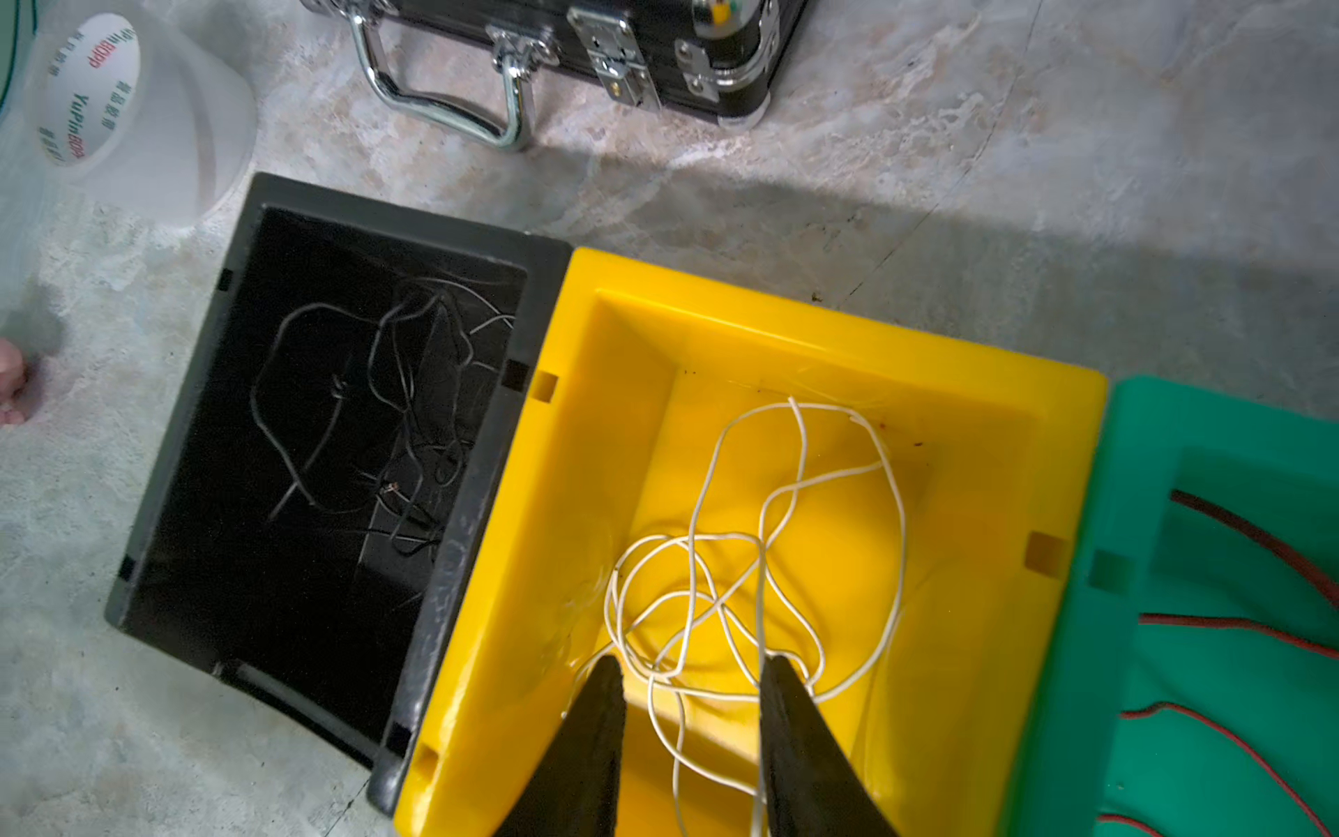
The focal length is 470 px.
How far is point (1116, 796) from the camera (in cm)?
13.9
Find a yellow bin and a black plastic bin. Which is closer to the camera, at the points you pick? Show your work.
Yellow bin: pixel (997, 536), depth ≈ 9.9 cm
Black plastic bin: pixel (262, 585), depth ≈ 16.7 cm
Compare the depths: 9.9 < 16.7
Answer: yellow bin
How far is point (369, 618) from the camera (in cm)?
20.9
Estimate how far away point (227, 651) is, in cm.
16.4
